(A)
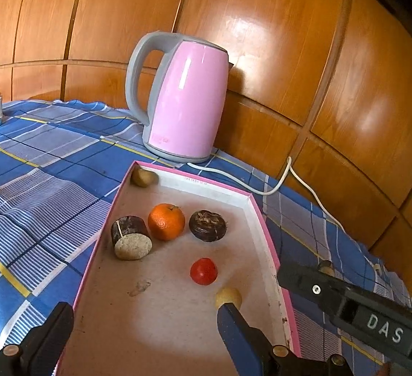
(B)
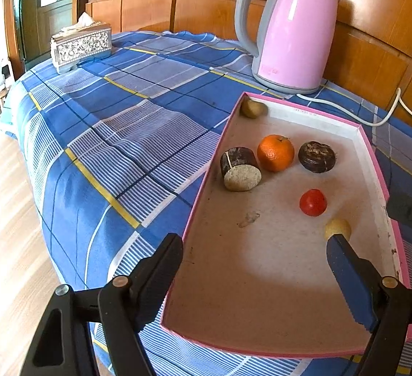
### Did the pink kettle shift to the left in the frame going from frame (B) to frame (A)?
Yes

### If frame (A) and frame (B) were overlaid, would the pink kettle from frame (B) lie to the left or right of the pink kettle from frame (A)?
Right

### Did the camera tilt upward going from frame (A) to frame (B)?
No

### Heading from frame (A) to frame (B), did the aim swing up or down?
Down

